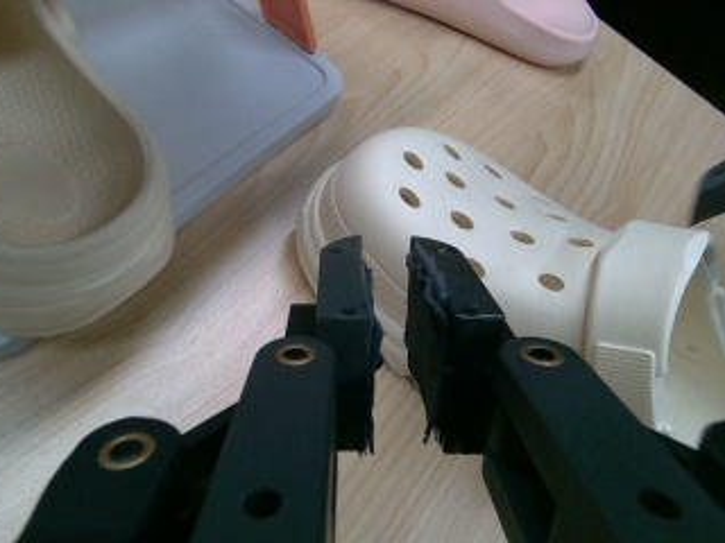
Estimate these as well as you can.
- What's the range from the camera to the surface at (644, 109)?
a. 41 centimeters
b. 78 centimeters
- a
- What's the range from the camera to the surface at (397, 270)?
a. 19 centimeters
b. 12 centimeters
- a
- What's the range from the camera to the surface at (7, 37)?
a. 18 centimeters
b. 133 centimeters
c. 68 centimeters
d. 35 centimeters
- a
- What's the range from the camera to the surface at (474, 220)?
a. 14 centimeters
b. 19 centimeters
- b
- What's the range from the camera to the surface at (649, 403)?
a. 16 centimeters
b. 33 centimeters
c. 8 centimeters
- a
- What's the range from the camera to the surface at (44, 365)?
a. 18 centimeters
b. 66 centimeters
c. 35 centimeters
- a
